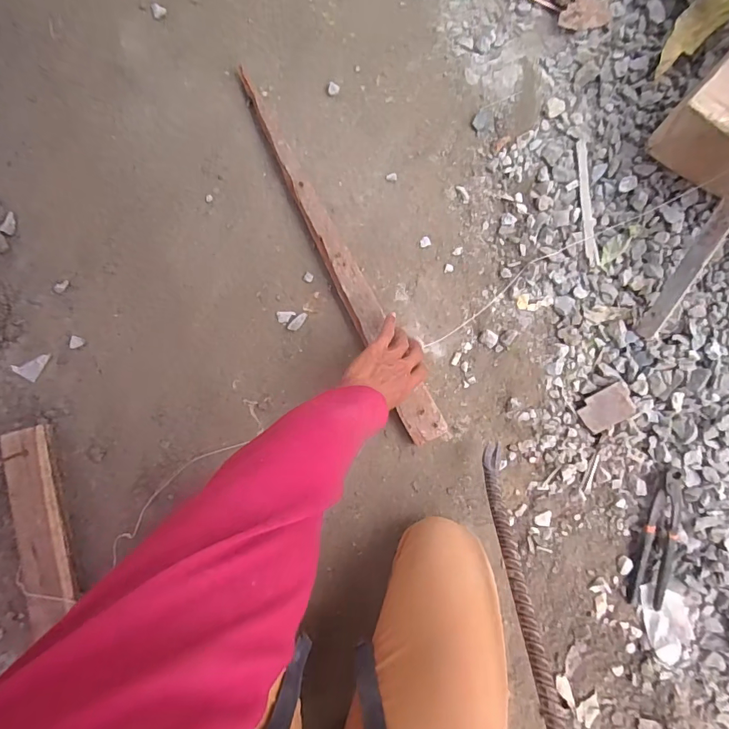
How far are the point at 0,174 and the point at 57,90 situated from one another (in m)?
0.153

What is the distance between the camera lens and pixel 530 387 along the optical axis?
699 mm

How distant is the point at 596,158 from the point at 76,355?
0.846 m

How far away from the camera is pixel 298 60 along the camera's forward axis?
687mm

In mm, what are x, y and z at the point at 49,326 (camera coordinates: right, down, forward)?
(-469, -57, 662)

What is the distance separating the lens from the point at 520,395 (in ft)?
2.301

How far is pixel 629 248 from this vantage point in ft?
2.200

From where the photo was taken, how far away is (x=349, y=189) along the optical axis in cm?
68.4

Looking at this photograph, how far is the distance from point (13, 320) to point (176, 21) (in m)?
0.514

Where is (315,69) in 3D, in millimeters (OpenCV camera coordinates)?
(-76, -457, 689)

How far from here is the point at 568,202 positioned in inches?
27.24

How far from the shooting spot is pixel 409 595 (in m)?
0.560

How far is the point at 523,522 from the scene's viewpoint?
696 millimetres

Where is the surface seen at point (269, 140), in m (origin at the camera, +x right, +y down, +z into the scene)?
(-0.141, -0.333, 0.661)

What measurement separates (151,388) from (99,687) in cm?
59.1

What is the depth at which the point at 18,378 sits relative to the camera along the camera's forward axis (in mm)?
666

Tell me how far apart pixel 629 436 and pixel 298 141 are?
0.680m

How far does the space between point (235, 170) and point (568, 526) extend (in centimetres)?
75.4
